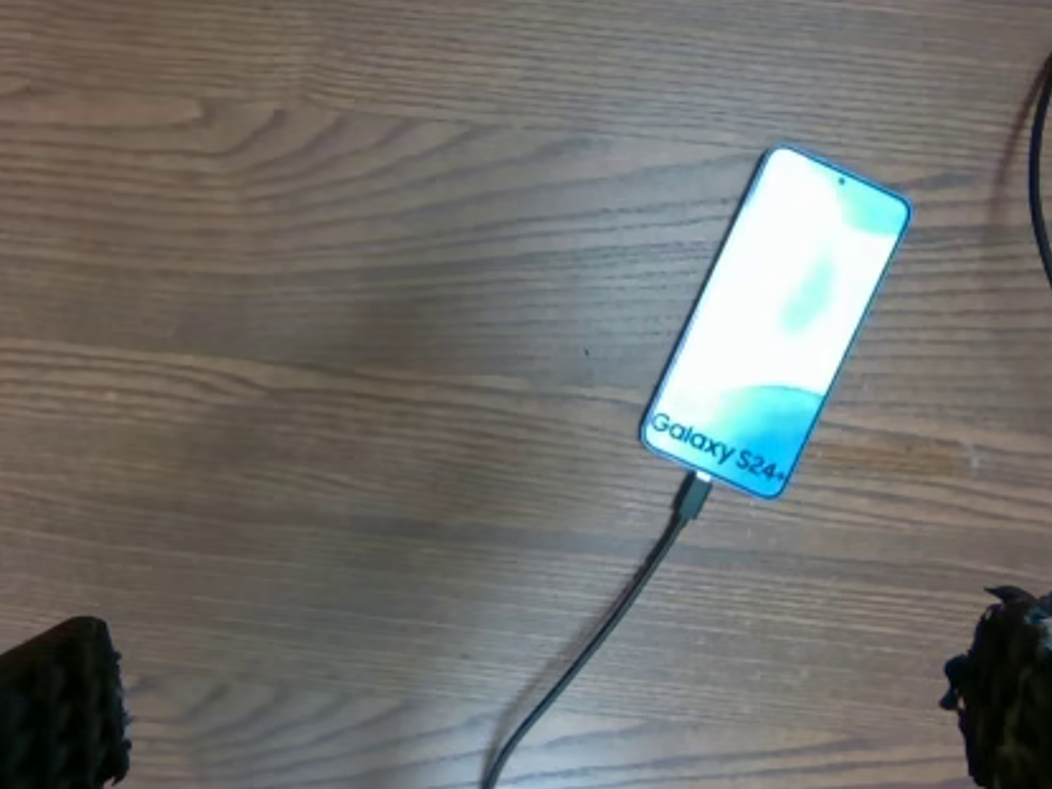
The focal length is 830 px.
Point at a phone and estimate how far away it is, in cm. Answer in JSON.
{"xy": [812, 242], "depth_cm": 38.9}
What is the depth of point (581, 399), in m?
0.402
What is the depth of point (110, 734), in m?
0.092
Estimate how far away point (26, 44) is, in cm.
39.2
